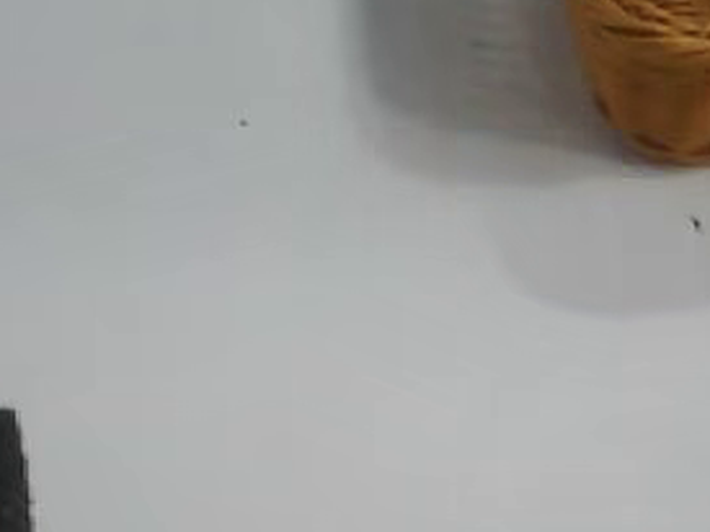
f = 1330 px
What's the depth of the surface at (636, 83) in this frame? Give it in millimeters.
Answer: 421 millimeters or so.
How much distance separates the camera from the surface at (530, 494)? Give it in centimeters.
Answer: 39.6 centimeters from the camera.
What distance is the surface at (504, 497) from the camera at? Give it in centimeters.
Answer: I'd estimate 39.6 centimeters.
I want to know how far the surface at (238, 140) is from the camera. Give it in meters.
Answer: Looks like 0.480 meters.
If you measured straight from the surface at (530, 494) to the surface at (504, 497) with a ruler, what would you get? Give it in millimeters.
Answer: Around 8 millimeters.
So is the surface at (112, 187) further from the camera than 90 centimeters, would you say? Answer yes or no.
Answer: no
